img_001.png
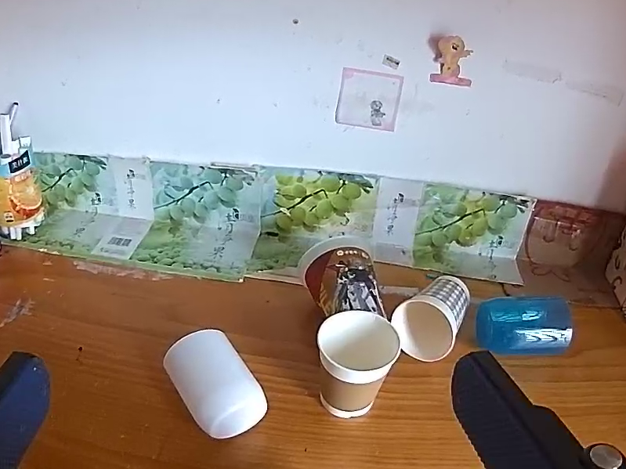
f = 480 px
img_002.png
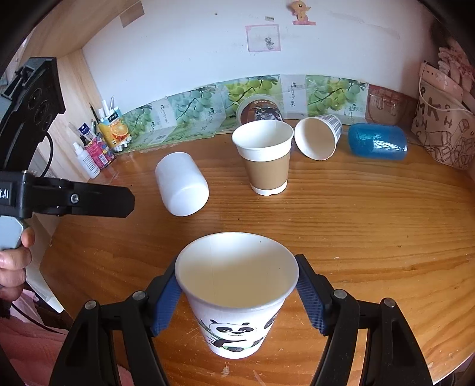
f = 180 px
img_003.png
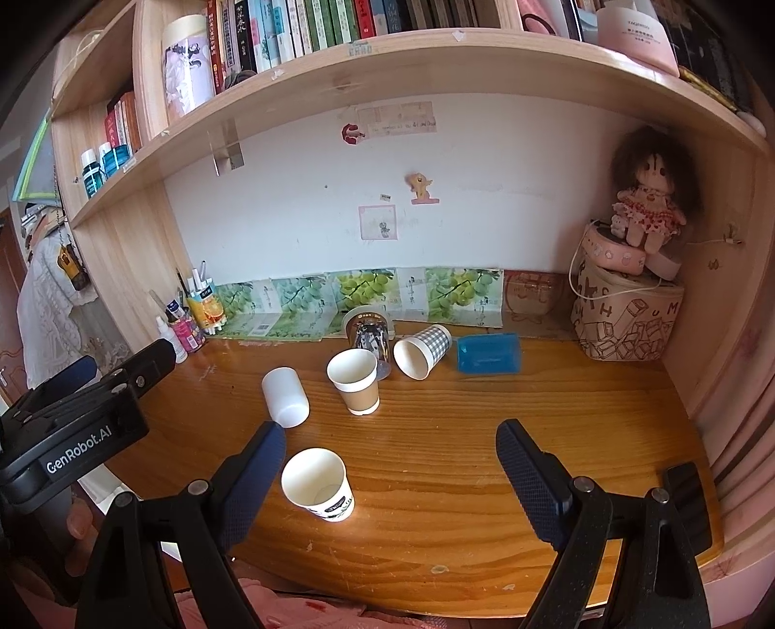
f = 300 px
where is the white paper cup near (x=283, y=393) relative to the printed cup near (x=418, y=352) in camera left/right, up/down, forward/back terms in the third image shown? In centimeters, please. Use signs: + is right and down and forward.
[-20.4, +6.3, -3.5]

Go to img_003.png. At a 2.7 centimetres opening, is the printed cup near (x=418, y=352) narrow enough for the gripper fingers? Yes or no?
No.

